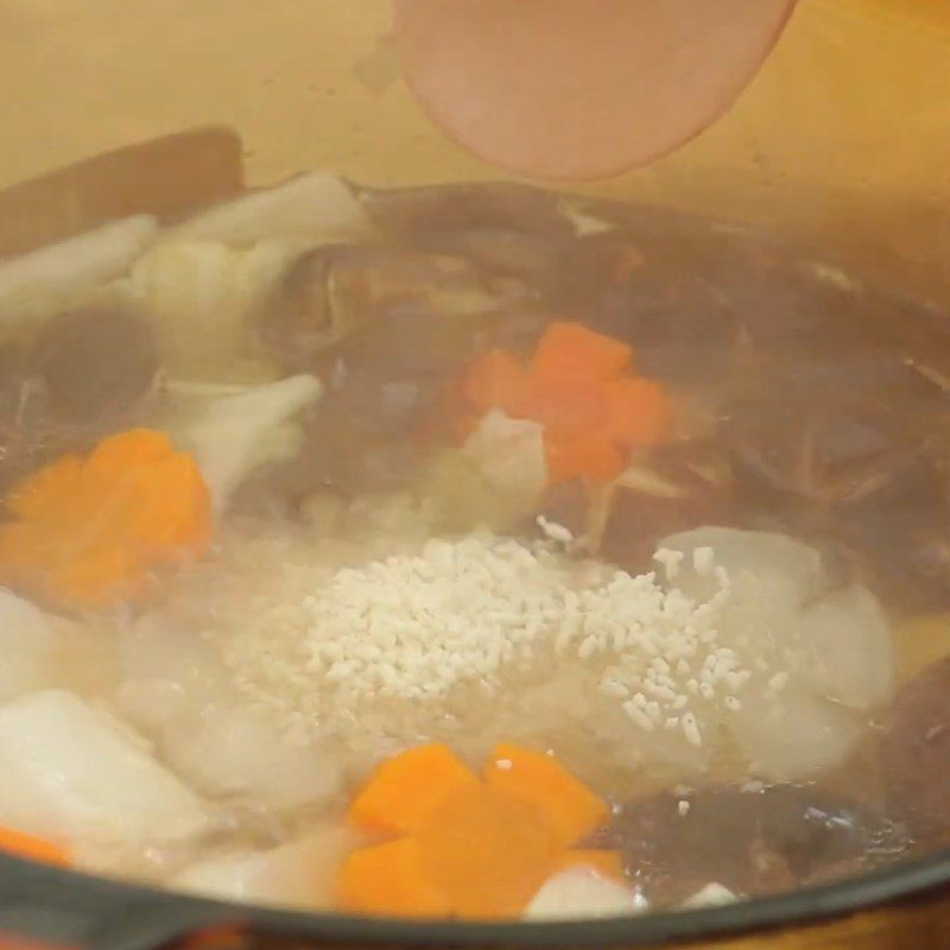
[INFO] the submerged vegetable at (467, 835) max extent (cm): 4.2
[INFO] the white vegetable chunk at (786, 648) width, estimated (cm): 4.5
[INFO] the shiitake mushroom at (748, 840) length estimate (cm): 4.9
[INFO] the submerged vegetable at (467, 835) depth value (cm): 31.6
